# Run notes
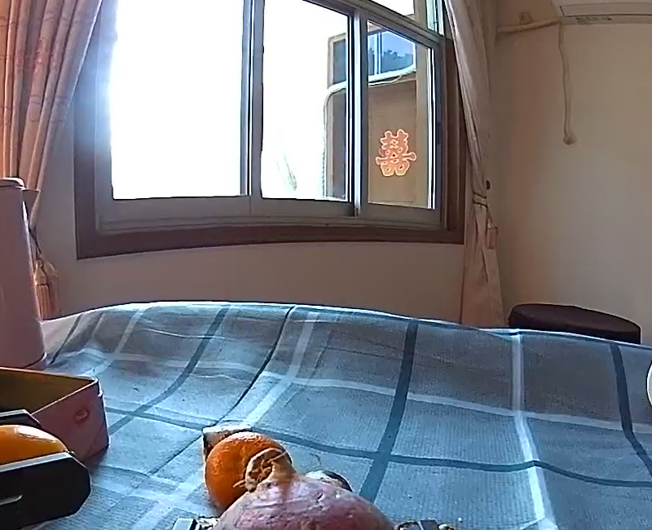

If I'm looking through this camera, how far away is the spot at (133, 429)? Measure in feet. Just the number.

1.2

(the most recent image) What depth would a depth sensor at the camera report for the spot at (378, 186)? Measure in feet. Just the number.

7.3

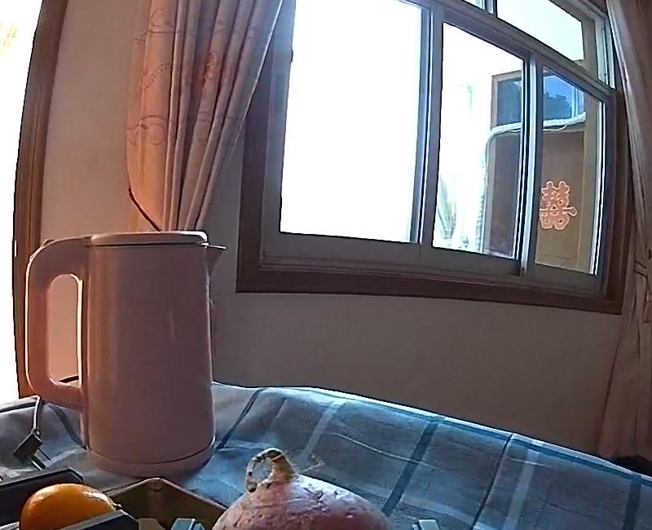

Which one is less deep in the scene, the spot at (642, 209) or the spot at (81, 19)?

spot at (81, 19)

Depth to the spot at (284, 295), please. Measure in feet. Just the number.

4.3

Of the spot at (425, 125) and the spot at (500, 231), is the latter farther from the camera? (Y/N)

Y

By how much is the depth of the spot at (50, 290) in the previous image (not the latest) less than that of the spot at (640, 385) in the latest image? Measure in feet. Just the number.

3.1

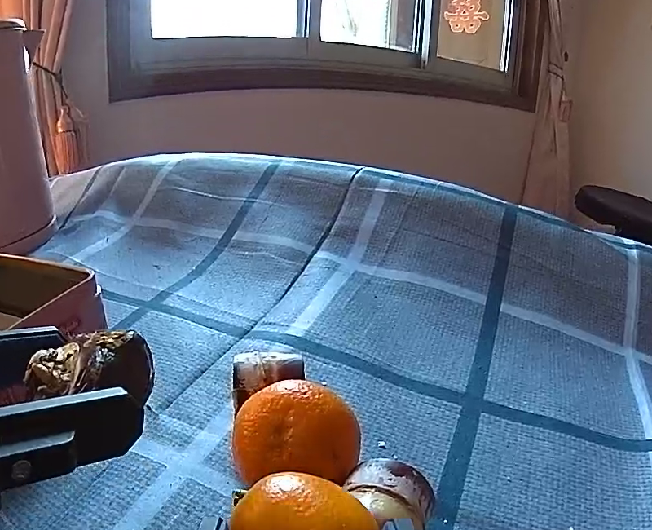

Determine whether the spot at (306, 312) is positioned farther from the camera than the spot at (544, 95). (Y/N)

N

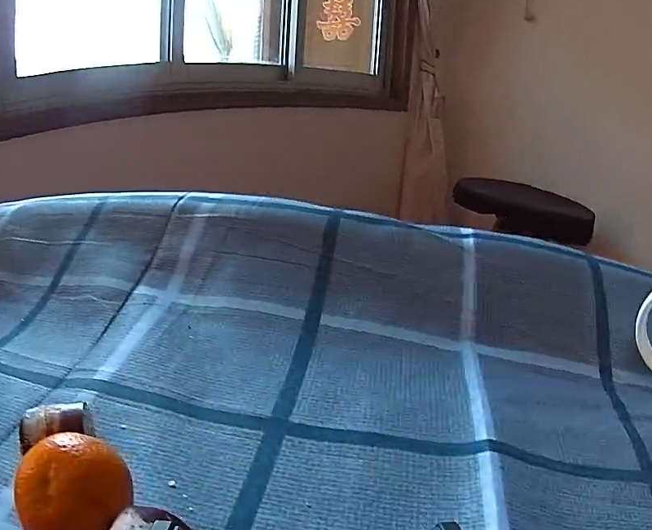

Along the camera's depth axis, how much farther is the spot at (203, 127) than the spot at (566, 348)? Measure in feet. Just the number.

3.9

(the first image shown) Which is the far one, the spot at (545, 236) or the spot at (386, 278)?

spot at (545, 236)

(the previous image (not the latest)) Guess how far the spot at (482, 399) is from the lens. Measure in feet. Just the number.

0.8

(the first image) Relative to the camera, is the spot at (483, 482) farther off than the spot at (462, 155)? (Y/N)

N

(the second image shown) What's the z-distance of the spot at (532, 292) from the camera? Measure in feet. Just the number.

5.9

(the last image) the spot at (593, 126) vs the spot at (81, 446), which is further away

spot at (593, 126)

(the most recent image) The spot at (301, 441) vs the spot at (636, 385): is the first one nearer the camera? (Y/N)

Y

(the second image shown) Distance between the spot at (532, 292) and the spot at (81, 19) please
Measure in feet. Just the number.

5.6

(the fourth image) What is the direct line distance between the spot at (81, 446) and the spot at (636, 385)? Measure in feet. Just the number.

1.1

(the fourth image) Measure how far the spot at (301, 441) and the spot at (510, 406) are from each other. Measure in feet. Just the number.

0.4

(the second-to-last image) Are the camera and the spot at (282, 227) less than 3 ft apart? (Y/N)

Y

